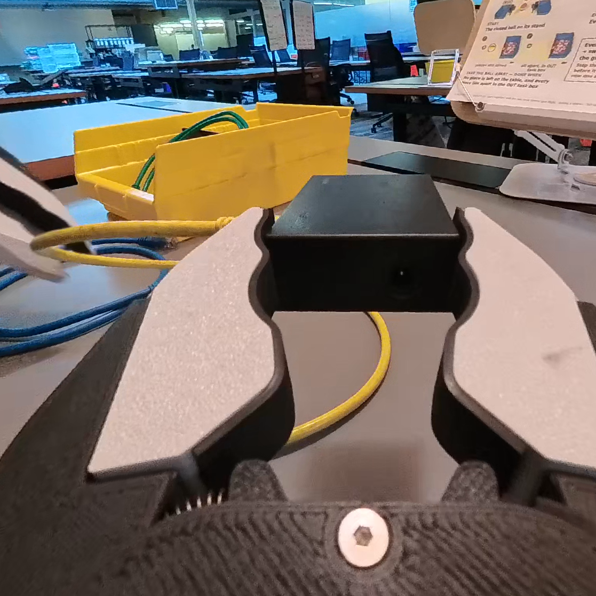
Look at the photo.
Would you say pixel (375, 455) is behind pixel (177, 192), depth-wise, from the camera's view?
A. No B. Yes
A.
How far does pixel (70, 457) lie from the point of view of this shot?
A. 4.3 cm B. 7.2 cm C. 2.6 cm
B.
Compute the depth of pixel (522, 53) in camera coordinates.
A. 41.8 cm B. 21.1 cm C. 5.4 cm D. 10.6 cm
A.
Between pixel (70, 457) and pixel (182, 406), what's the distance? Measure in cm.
1.6 cm
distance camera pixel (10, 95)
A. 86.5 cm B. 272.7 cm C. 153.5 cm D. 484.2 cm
B.
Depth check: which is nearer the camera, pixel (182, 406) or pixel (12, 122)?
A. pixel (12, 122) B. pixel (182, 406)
B.
